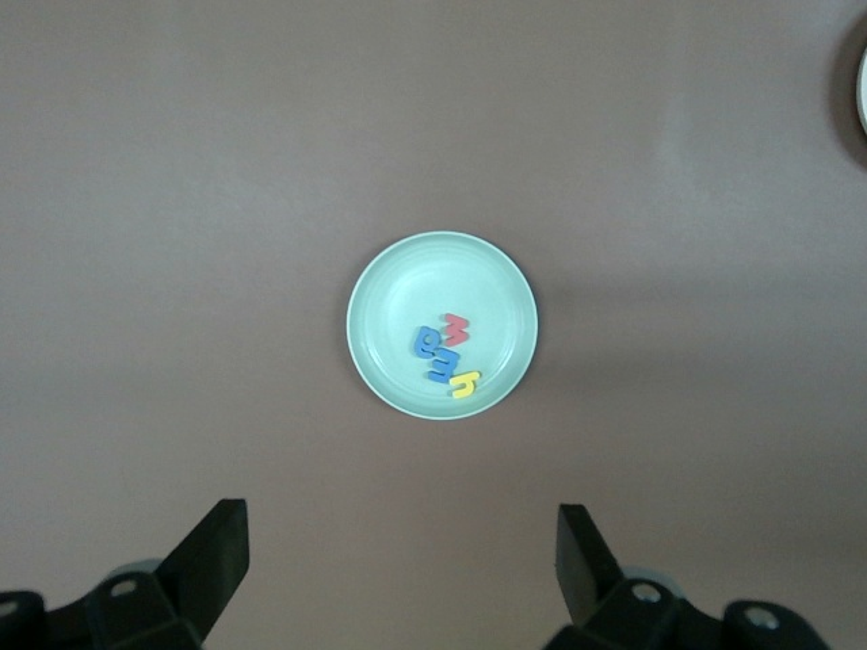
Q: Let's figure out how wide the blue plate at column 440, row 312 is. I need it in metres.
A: 0.199 meters
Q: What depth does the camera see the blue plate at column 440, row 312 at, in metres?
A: 0.567 meters
